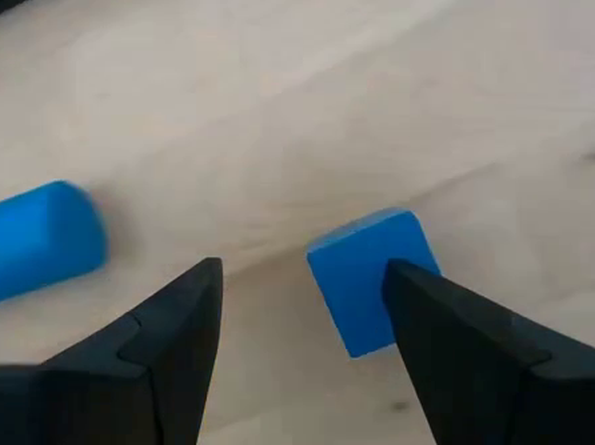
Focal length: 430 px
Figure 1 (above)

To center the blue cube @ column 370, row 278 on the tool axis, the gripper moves 1.7 cm to the right and 0.2 cm up.
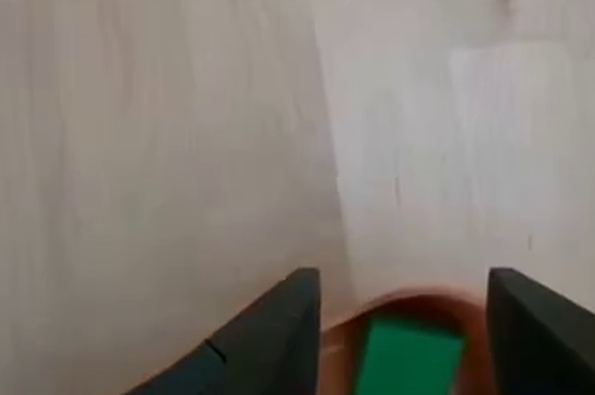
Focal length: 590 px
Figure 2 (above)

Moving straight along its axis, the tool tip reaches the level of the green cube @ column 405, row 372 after 5.8 cm.
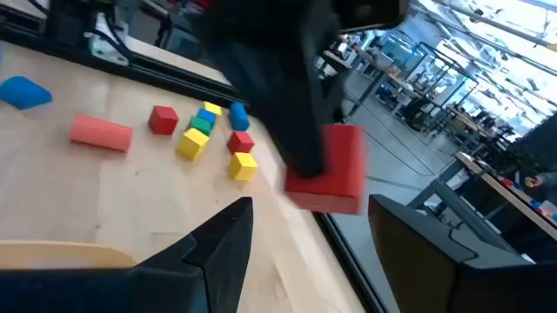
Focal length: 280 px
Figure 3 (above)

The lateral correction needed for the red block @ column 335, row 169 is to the right.
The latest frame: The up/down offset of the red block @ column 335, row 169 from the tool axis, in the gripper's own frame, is 1.4 cm up.
